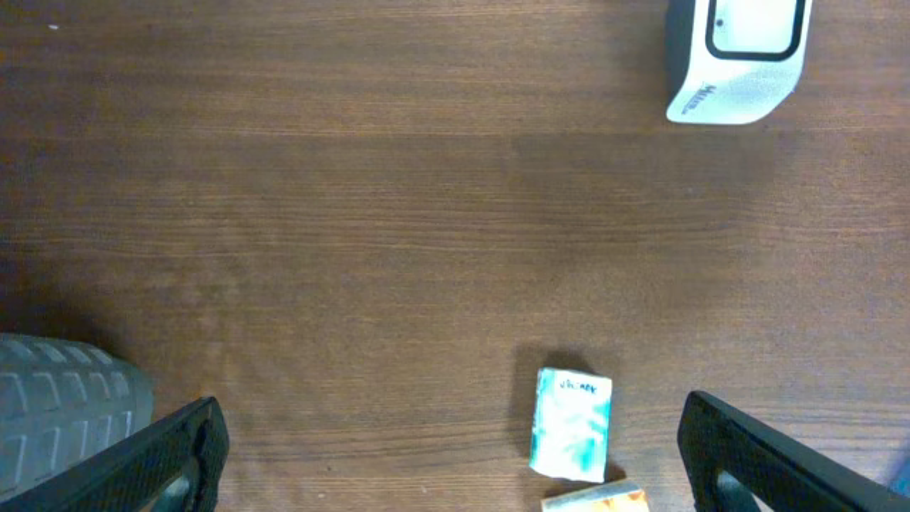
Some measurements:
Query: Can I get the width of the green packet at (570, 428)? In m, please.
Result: 0.055
